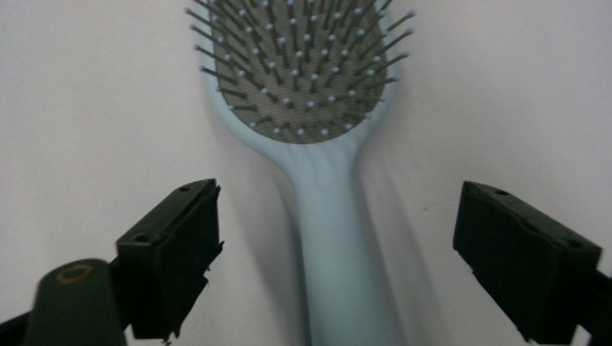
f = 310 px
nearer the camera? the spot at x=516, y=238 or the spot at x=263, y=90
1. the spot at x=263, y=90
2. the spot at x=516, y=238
2.
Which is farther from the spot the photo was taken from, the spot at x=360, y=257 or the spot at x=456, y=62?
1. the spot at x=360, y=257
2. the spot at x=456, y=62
2.
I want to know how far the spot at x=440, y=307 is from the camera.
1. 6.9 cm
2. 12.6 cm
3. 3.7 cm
2.
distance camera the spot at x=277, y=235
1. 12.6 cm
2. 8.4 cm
1.
